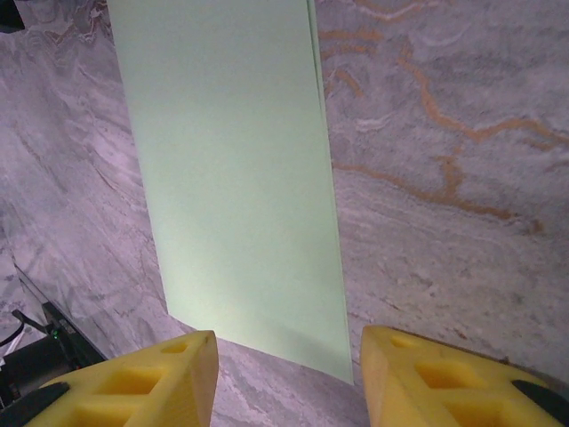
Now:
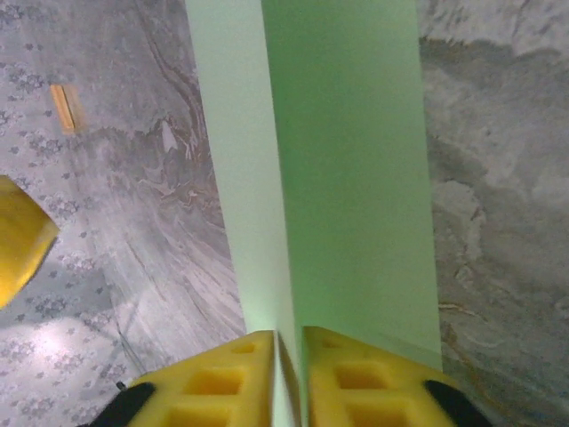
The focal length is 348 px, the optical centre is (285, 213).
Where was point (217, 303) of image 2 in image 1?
[127, 161]
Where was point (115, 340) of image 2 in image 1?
[9, 274]
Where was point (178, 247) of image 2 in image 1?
[79, 107]
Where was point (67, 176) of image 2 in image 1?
out of view
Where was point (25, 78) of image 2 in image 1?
out of view
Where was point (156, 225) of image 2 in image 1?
[52, 89]
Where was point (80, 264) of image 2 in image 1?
out of view
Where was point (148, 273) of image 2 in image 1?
[44, 166]
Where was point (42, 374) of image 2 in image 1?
out of view
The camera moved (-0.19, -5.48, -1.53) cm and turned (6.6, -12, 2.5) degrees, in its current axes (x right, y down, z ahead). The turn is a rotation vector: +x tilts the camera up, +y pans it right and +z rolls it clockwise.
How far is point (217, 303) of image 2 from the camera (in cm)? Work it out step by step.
Match in image 1: (127, 161)
Lens distortion: small
Without the rotation = (127, 161) rotated by (-6.6, 12, -2.5) degrees = (208, 209)
Disparity in y = 209 - 303 = -94 px
Pixels from centre = 209 - 213 = -4 px
Depth = (focal length * move down - pixels from centre * move ahead) / disparity = (348 * (-5.48) - (-4) * (-1.53)) / (-94) = (-1907.04 - 6.12) / (-94) = -1913.16 / (-94) = 20.4 cm
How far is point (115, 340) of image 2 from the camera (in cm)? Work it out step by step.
Match in image 1: (9, 274)
Lens distortion: small
Without the rotation = (9, 274) rotated by (-6.6, 12, -2.5) degrees = (110, 315)
Disparity in y = 315 - 340 = -25 px
Pixels from centre = 315 - 213 = 102 px
Depth = (focal length * move down - pixels from centre * move ahead) / disparity = (348 * (-5.48) - 102 * (-1.53)) / (-25) = (-1907.04 - (-156.06)) / (-25) = -1750.98 / (-25) = 70.0 cm
